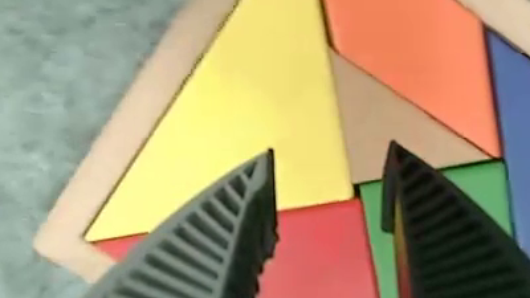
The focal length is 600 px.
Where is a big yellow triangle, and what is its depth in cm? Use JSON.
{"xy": [241, 96], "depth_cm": 14.1}
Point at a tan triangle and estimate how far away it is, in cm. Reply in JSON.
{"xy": [383, 123], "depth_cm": 14.2}
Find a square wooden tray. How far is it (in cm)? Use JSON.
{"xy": [498, 5], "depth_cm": 13.6}
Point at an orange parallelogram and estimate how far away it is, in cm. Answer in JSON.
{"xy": [407, 23], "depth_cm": 13.7}
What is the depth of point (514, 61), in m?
0.139
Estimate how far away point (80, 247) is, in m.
0.148
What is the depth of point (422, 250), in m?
0.097
